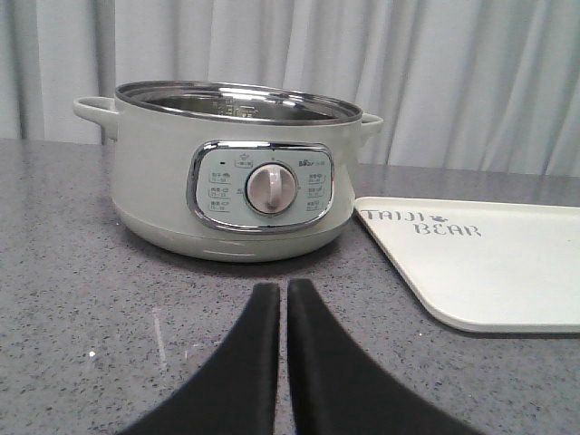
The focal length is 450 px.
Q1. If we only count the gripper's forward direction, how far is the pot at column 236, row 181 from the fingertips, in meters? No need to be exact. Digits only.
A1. 0.22

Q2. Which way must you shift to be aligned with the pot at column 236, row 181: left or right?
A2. left

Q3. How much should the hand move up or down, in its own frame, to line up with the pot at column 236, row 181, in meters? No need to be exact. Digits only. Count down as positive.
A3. 0.04

